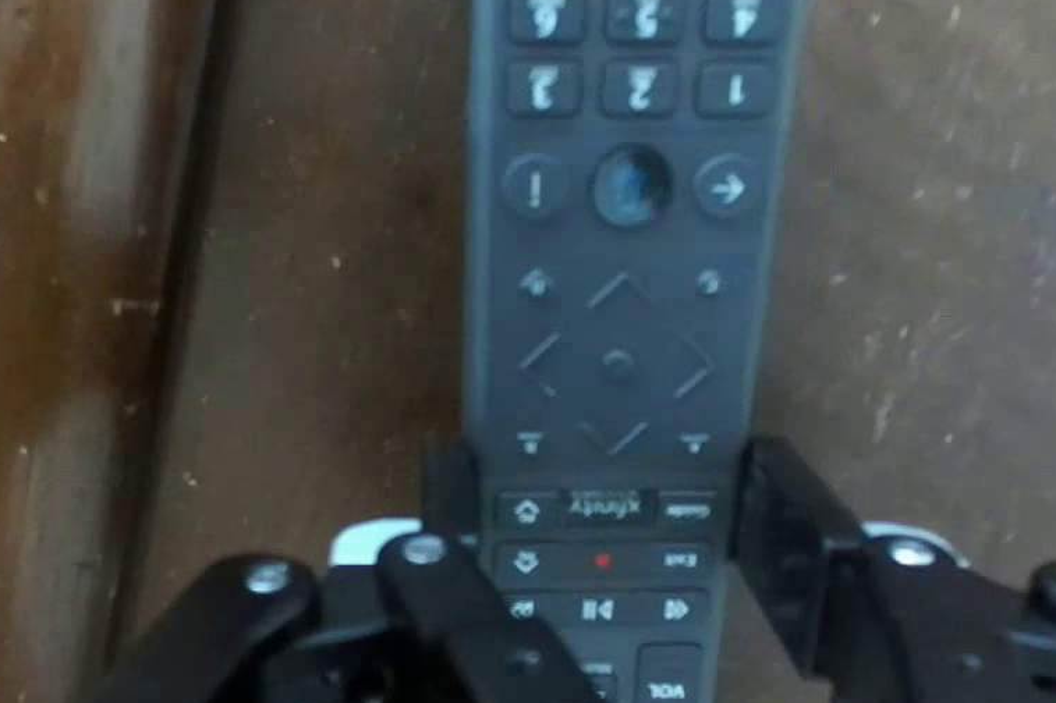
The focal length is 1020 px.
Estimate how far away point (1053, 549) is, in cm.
18.7
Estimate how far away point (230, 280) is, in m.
0.185
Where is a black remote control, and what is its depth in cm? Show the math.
Pixel: (624, 235)
Opposite edges: (467, 290), (765, 299)
Apparent size = sqrt((765 - 467)**2 + (299 - 290)**2) = 298 px
Physical size ~ 4.5 cm
Distance = focal length * physical size / apparent size = 1020 * 4.5 / 298 = 15.4 cm
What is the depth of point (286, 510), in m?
0.192
